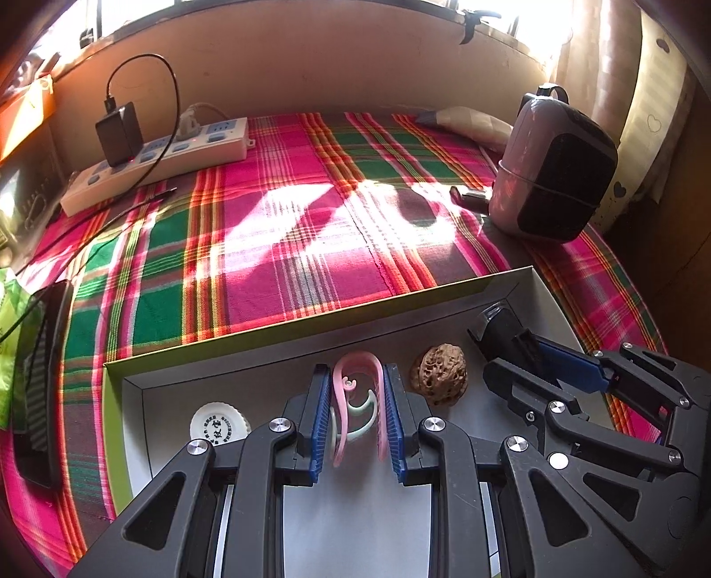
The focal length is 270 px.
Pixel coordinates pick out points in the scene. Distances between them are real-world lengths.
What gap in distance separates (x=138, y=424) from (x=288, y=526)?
0.291 feet

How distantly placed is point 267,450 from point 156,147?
1.077 feet

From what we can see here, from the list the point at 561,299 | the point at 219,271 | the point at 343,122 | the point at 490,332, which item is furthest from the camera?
the point at 343,122

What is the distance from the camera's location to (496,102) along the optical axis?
373mm

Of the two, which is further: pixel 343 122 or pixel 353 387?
pixel 343 122

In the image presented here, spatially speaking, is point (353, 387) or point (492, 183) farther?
point (492, 183)

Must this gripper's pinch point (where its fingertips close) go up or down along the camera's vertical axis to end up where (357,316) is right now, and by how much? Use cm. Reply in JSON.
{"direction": "up", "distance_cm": 2.8}

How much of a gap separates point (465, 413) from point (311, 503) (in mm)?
89

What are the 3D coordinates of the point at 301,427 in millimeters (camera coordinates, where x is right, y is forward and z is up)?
(-17, 79, -39)

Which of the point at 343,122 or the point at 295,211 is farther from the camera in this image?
the point at 343,122

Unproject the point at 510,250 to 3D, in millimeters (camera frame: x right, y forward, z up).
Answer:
(134, 207, 45)

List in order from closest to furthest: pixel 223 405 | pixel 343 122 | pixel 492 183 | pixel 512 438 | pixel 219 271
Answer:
pixel 512 438 < pixel 223 405 < pixel 219 271 < pixel 492 183 < pixel 343 122

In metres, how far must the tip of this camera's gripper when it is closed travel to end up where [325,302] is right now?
0.047

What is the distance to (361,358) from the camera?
121 mm

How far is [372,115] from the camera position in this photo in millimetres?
346

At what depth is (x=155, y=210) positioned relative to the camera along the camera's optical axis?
0.187 meters

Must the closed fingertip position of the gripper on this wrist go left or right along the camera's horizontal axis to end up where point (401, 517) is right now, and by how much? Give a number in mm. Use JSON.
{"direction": "right", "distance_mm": 22}

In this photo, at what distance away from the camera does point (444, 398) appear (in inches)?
4.39

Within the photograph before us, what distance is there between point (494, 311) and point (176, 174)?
0.307 meters

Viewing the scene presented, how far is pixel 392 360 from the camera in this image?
139 millimetres

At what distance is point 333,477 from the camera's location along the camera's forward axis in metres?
0.106

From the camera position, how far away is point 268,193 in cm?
20.4

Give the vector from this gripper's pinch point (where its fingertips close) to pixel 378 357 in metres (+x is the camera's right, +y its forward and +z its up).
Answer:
(0.012, 0.009, 0.006)

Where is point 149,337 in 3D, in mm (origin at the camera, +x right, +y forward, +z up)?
(-121, 128, -21)

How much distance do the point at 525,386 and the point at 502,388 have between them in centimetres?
1.5

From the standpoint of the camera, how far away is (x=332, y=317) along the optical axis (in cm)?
11.5

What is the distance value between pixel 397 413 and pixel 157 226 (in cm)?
22.3
